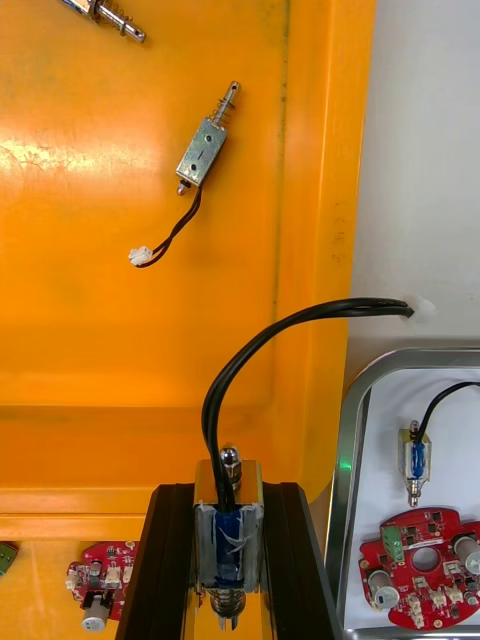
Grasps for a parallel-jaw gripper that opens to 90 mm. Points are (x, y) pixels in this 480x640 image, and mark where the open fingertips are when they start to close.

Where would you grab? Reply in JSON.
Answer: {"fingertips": [[185, 129], [233, 158]]}

